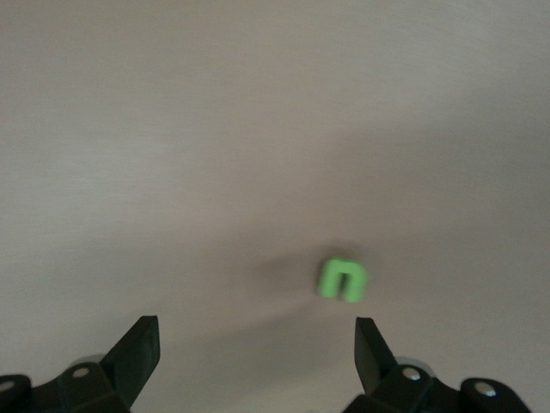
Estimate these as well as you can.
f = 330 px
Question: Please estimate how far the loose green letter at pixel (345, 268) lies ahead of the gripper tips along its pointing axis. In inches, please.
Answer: 1.2 in

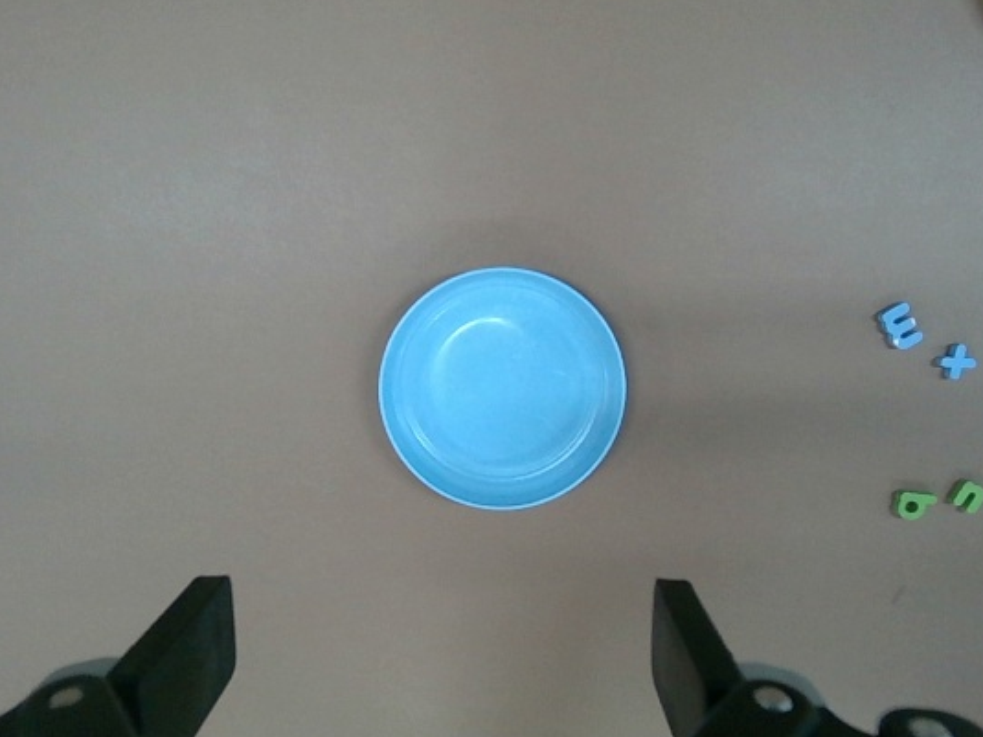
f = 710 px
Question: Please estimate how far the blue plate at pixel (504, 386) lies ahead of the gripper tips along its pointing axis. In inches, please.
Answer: 17.0 in

